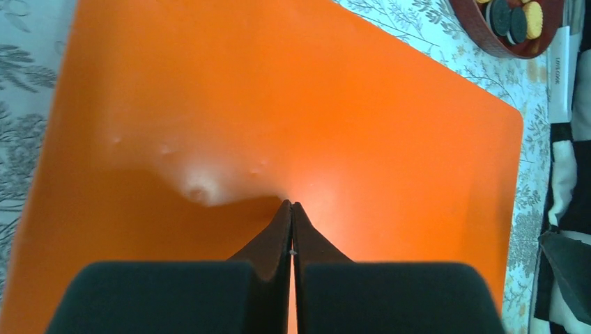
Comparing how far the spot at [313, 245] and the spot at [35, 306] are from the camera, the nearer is the spot at [313, 245].
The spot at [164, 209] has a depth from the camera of 13.3 centimeters.
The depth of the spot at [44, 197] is 11.5 centimeters.
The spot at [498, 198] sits 24.8 centimeters from the camera.
